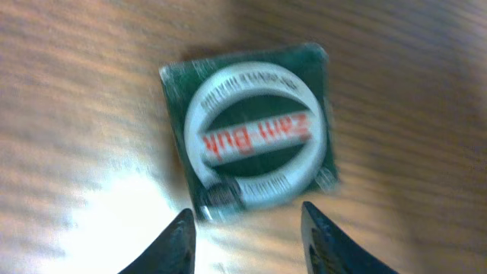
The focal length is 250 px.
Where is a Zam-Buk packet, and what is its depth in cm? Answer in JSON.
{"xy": [246, 97], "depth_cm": 9.5}
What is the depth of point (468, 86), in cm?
14.5
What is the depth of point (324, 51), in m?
0.12
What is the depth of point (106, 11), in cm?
10.5
